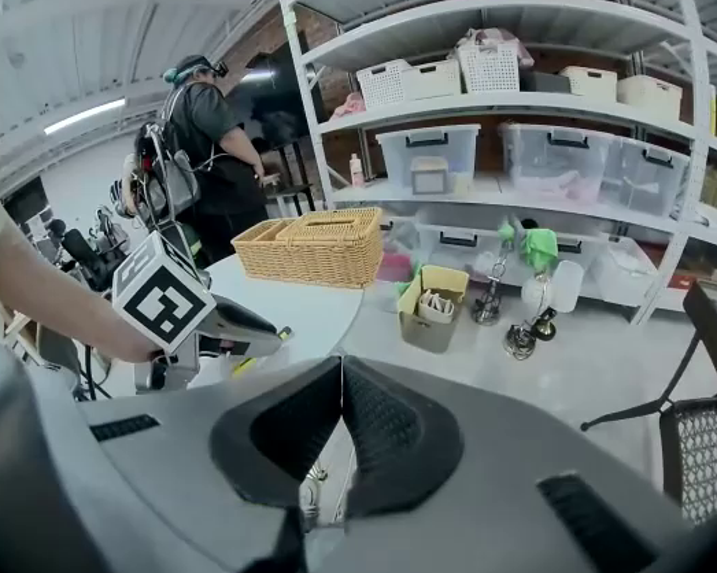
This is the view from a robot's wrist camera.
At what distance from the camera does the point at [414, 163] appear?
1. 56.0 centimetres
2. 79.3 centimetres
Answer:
2.
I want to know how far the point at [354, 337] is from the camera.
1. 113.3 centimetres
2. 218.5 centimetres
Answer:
1.
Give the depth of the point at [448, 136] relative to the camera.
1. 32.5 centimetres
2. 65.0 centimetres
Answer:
2.
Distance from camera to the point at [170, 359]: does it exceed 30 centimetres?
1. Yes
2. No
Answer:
2.
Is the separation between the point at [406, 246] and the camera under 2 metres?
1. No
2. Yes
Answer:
2.
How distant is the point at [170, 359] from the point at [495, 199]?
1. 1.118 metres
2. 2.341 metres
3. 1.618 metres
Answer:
1.
